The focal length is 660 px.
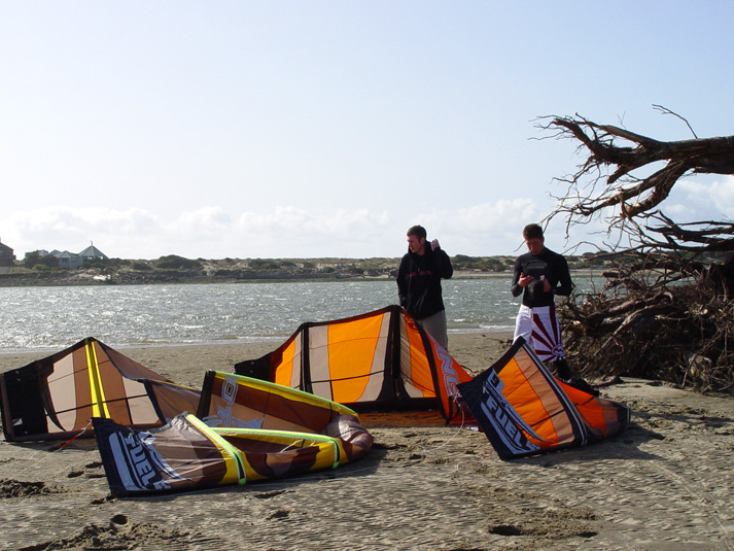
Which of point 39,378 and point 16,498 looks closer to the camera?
point 16,498

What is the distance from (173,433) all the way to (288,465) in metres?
0.89

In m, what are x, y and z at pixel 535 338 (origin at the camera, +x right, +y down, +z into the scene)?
(1.51, 0.56, 5.94)

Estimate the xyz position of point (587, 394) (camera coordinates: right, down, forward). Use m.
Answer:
(1.71, 0.93, 5.17)

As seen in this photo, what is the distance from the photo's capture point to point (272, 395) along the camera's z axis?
5.22 m

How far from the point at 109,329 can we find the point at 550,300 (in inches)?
919

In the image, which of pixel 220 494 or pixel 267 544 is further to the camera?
pixel 220 494

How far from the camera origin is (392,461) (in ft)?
15.1

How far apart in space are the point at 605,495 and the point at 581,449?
0.97 metres

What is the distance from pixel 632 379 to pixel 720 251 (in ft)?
6.84

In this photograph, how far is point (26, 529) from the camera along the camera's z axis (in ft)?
11.2

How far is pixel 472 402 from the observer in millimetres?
4898

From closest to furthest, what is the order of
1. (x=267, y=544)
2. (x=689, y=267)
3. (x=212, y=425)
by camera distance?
1. (x=267, y=544)
2. (x=212, y=425)
3. (x=689, y=267)

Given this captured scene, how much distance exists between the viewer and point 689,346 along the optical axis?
786 centimetres

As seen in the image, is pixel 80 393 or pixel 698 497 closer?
pixel 698 497

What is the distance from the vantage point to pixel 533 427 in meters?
4.82

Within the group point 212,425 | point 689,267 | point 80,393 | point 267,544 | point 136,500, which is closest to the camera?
point 267,544

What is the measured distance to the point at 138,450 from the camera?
428 cm

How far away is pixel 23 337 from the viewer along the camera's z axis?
22.7 m

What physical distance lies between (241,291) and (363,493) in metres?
73.4

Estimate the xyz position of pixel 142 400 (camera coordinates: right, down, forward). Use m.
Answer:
(-1.99, 1.10, 5.80)

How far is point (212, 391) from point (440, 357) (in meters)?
2.21

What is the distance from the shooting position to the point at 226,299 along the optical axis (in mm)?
56800
